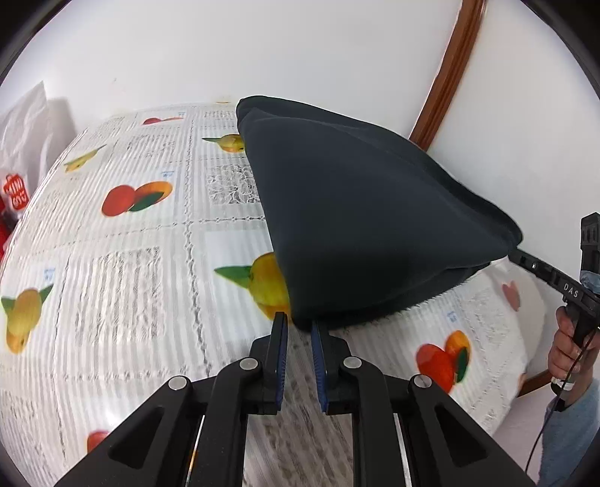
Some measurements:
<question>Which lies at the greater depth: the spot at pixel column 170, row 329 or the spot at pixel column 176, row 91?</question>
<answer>The spot at pixel column 176, row 91</answer>
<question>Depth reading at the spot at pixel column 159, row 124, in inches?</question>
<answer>12.3 inches</answer>
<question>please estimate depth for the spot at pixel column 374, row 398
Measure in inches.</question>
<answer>2.4 inches</answer>
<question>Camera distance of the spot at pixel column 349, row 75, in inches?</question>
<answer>15.8 inches</answer>
